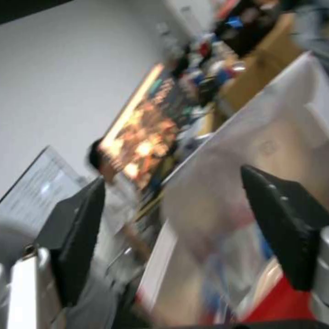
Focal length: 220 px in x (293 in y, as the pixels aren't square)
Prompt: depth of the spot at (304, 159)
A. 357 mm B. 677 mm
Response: A

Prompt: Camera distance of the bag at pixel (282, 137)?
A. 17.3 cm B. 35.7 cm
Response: B

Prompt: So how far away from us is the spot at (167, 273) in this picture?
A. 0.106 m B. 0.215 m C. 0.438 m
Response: C

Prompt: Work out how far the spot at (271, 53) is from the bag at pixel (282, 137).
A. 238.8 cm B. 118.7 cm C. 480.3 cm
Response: B

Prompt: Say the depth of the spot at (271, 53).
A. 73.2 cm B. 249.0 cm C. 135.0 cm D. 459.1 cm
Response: C

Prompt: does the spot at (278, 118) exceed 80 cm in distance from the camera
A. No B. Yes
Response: A

